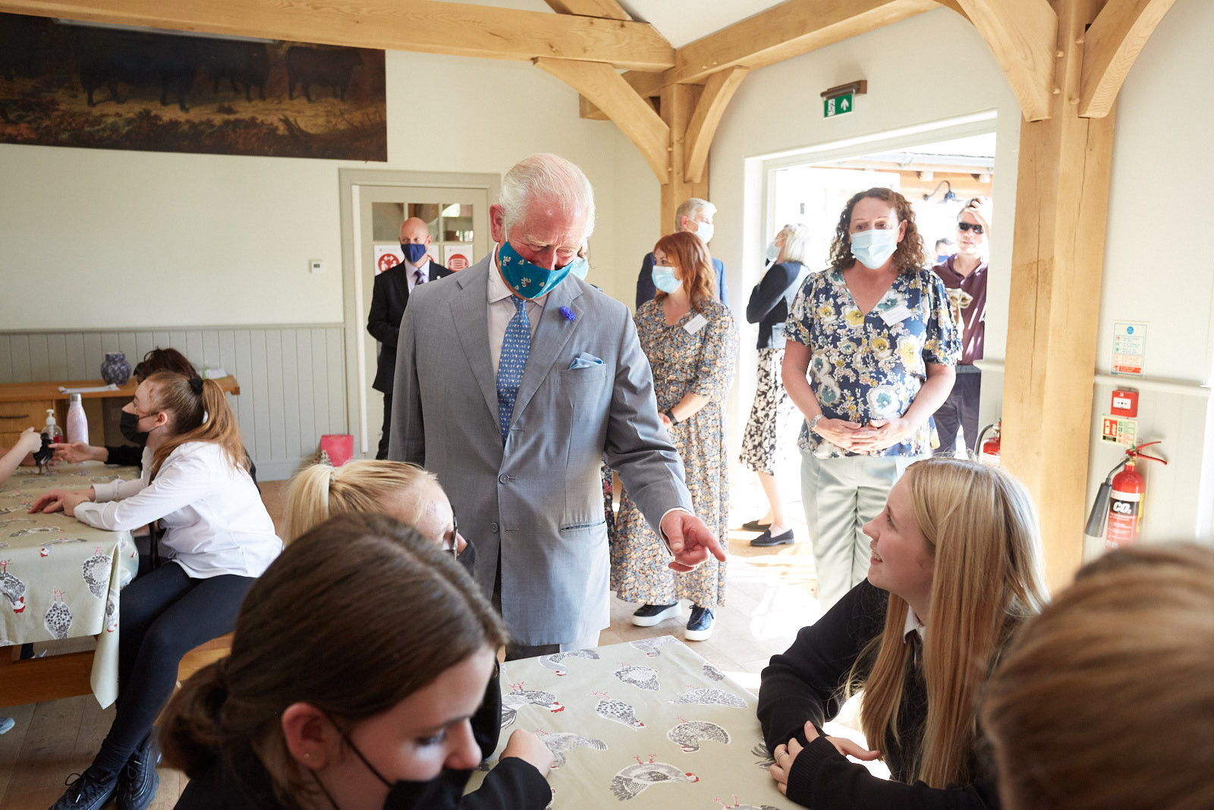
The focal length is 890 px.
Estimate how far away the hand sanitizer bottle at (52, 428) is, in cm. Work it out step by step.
Opposite edges: (47, 409), (59, 442)
True size ≈ 13.0 cm
Apparent size = sqrt((59 - 47)^2 + (442 - 409)^2) = 35 px
Distance = focal length * true size / apparent size = 890 * 13.0 / 35 = 330.6 cm
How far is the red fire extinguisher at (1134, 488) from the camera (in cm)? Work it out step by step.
Opposite edges: (1150, 441), (1108, 546)
True size ≈ 37.3 cm
Apparent size = sqrt((1150 - 1108)^2 + (546 - 441)^2) = 113 px
Distance = focal length * true size / apparent size = 890 * 37.3 / 113 = 293.8 cm
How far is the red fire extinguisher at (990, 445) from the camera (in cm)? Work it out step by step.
Opposite edges: (997, 421), (997, 466)
True size ≈ 17.2 cm
Apparent size = 466 - 421 = 45 px
Distance = focal length * true size / apparent size = 890 * 17.2 / 45 = 340.2 cm
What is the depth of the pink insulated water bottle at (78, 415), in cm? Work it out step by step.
Opposite edges: (77, 393), (77, 441)
True size ≈ 18.0 cm
Apparent size = 441 - 393 = 48 px
Distance = focal length * true size / apparent size = 890 * 18.0 / 48 = 333.8 cm
